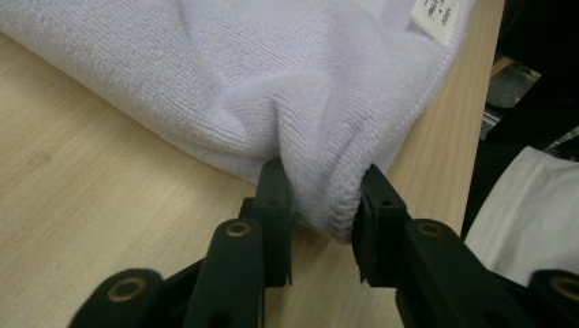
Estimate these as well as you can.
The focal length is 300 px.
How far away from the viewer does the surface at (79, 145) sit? 11.6 cm
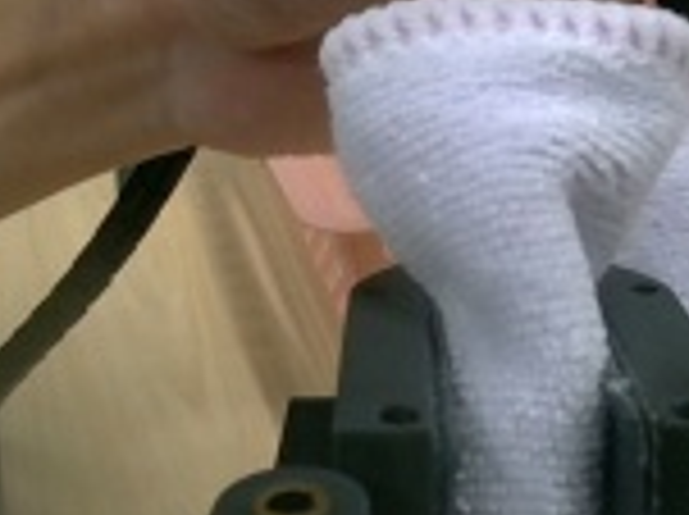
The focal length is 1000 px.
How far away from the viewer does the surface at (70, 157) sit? 19.4 cm
